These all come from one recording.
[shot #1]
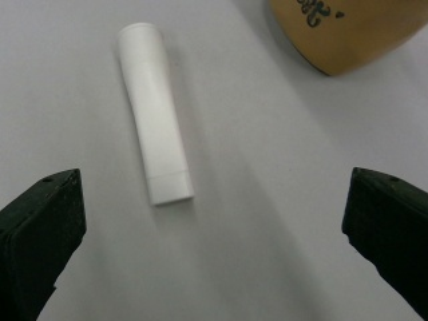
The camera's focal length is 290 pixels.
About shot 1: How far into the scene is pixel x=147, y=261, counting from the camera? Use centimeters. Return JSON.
{"result_cm": 13.5}
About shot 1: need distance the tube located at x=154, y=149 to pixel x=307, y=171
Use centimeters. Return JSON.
{"result_cm": 7.9}
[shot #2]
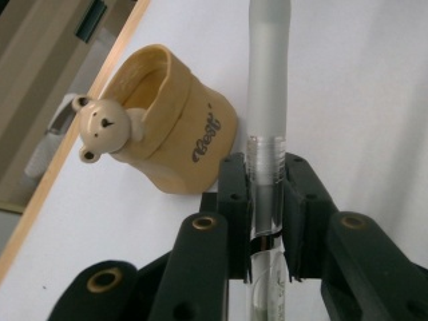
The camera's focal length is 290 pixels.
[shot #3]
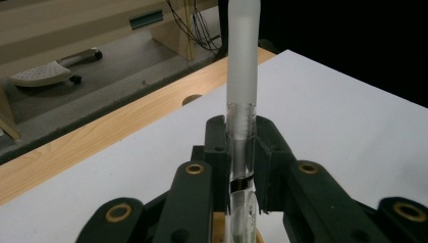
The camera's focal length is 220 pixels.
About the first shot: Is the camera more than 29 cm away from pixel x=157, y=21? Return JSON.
{"result": false}
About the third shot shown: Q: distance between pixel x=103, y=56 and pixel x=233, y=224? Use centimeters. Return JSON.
{"result_cm": 201.0}
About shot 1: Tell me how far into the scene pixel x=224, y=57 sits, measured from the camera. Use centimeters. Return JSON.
{"result_cm": 16.6}
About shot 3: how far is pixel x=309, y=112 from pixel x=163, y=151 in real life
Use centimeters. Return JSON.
{"result_cm": 23.5}
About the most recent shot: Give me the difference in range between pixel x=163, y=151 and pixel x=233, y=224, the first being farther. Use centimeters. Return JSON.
{"result_cm": 22.3}
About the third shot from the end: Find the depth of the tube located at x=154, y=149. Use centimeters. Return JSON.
{"result_cm": 14.1}
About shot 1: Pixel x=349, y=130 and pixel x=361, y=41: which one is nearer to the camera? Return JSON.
{"result": "pixel x=361, y=41"}
